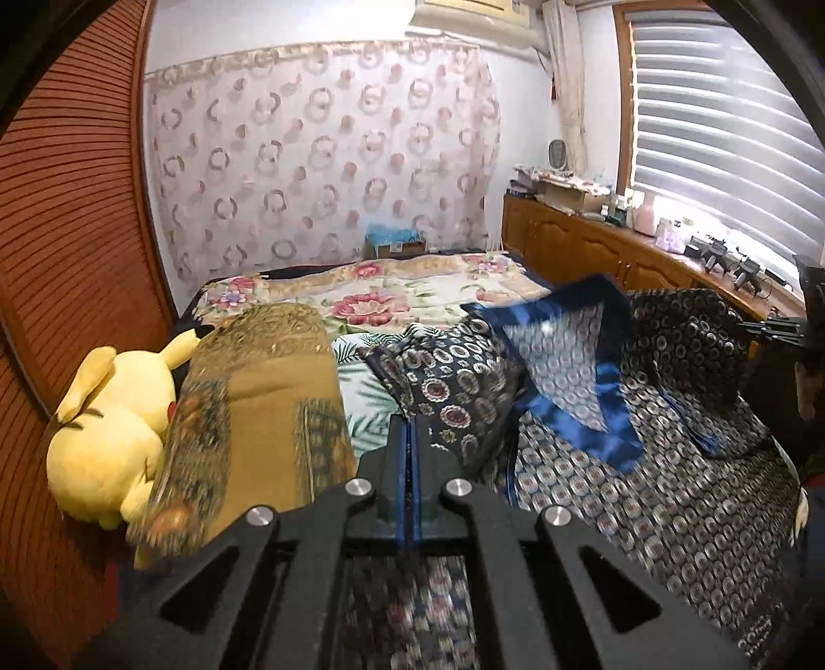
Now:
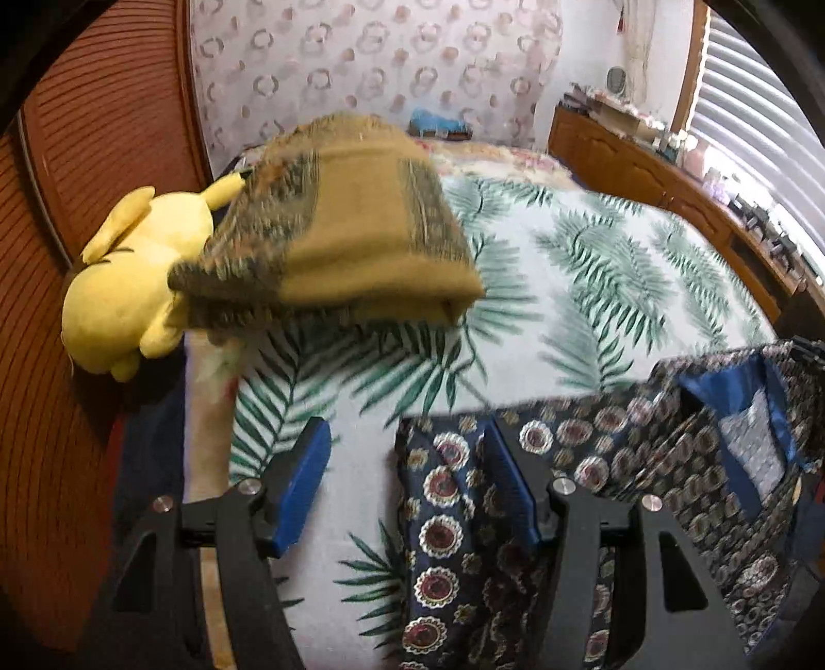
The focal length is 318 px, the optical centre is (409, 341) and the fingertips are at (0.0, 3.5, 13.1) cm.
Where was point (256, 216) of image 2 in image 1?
[184, 467]
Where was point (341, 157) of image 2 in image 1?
[247, 397]
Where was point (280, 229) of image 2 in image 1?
[204, 488]
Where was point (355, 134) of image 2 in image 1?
[268, 344]
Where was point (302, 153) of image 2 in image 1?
[215, 388]
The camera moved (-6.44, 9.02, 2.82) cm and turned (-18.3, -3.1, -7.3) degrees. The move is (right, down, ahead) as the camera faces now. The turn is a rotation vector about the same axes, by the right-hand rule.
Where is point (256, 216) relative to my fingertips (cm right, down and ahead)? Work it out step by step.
Match in image 1: (184, 467)
Lens distortion: too large to triangulate
Depth ≈ 17.4 cm
Right of the camera ≈ -9.8 cm
Down from the camera ≈ -8.0 cm
From the fingertips = (right, down, depth) − fingertips = (-9.8, -8.0, 17.4) − (0.0, 3.5, 13.1) = (-9.8, -11.5, 4.3) cm
Is that point where the fingertips would close? no
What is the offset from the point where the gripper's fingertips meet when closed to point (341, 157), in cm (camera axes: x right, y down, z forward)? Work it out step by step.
Match in image 1: (247, 397)
Lens distortion: too large to triangulate
Depth ≈ 20.0 cm
Right of the camera ≈ -5.0 cm
Down from the camera ≈ -13.4 cm
From the fingertips = (right, down, depth) − fingertips = (-5.0, -13.4, 20.0) − (0.0, 3.5, 13.1) = (-5.0, -16.9, 6.9) cm
Is that point where the fingertips would close? no
